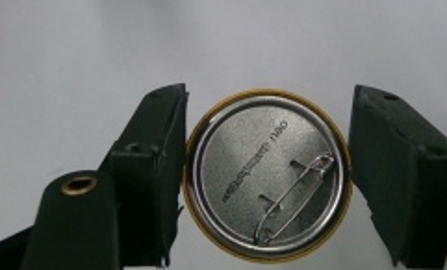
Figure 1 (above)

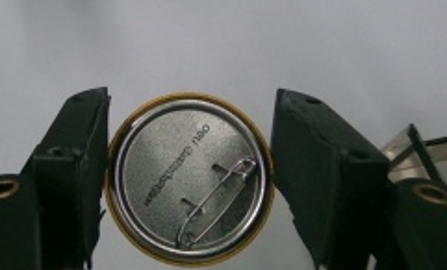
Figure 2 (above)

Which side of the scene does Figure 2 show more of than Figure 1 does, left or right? Right
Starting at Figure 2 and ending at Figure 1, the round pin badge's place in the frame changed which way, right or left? Right
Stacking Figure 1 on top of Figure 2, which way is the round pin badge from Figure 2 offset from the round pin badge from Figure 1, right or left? Left
